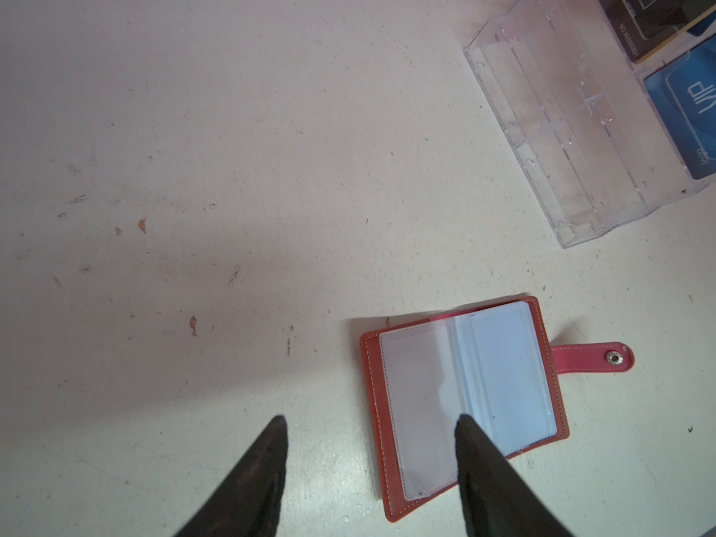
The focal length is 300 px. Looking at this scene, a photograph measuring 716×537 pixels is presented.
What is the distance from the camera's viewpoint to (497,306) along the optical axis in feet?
0.763

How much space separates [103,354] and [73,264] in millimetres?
50

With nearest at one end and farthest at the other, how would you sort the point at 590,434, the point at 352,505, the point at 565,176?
the point at 352,505 → the point at 590,434 → the point at 565,176

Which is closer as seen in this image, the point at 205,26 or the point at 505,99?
the point at 205,26

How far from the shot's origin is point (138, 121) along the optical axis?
19.6 cm

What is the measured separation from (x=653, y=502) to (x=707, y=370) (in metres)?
0.142

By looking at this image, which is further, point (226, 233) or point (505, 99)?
point (505, 99)

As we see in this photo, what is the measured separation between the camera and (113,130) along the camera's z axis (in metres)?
0.192

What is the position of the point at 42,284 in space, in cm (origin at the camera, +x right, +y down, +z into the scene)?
(-16.9, 0.8, 17.0)

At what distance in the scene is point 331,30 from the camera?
0.799ft

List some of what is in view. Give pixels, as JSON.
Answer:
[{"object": "clear acrylic stand", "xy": [568, 139]}]

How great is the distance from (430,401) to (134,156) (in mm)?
238

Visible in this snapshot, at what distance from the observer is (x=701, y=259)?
31.1 cm

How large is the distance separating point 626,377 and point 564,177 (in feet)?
0.582

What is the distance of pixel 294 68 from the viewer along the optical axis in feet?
0.752

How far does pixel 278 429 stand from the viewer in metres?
0.087

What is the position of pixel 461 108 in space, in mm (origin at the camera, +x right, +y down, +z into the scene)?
(94, -135, 264)

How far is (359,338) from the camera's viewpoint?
0.206m
